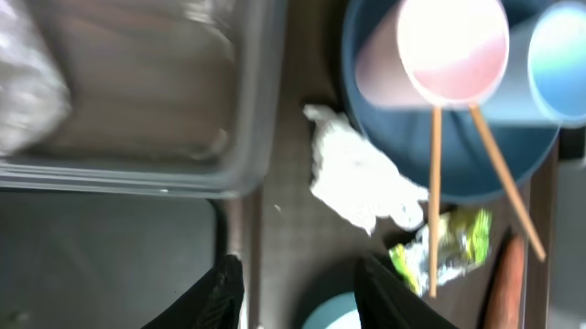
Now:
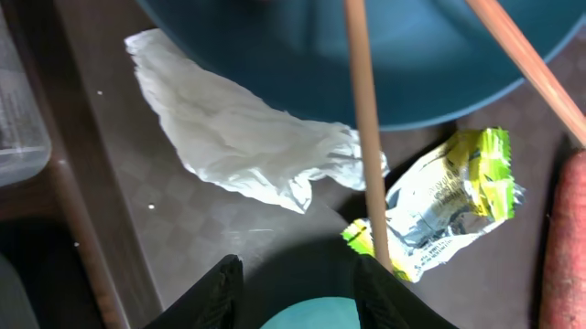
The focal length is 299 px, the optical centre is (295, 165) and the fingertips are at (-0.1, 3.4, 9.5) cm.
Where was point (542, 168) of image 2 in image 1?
[495, 243]
